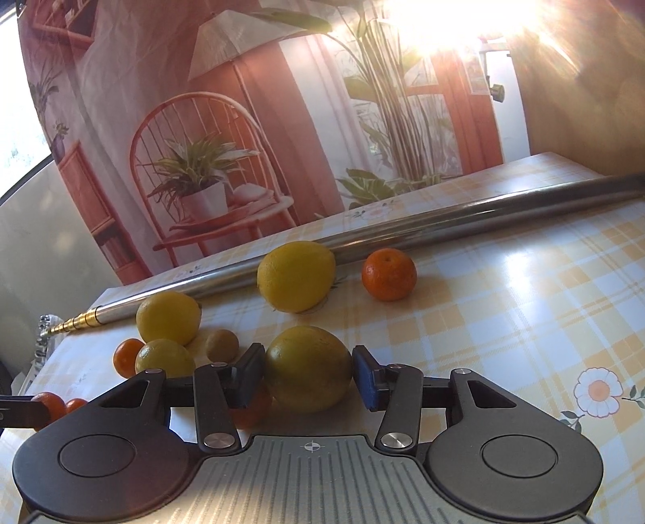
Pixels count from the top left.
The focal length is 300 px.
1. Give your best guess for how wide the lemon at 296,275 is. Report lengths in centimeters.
5.9 cm
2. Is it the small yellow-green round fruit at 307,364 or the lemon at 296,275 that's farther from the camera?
the lemon
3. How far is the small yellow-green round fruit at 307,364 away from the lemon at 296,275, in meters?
0.103 m
